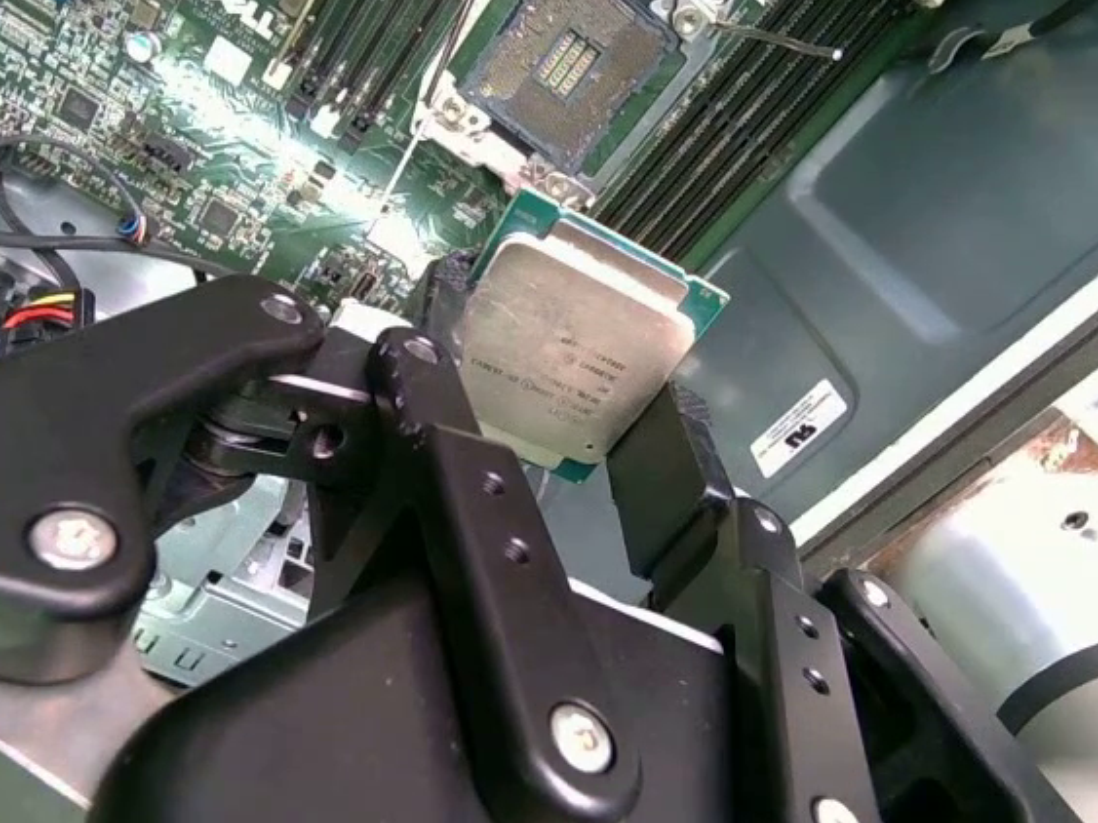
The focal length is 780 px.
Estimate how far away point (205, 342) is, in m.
0.09
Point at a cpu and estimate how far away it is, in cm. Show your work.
Pixel: (574, 359)
Opposite edges: (469, 289), (655, 393)
Apparent span = √((655 - 469)² + (393 - 289)²) = 213 px
Physical span ≈ 4.3 cm
Depth = focal length × physical span / apparent span = 780 × 4.3 / 213 = 15.7 cm
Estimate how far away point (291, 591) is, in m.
0.30
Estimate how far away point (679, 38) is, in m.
0.26
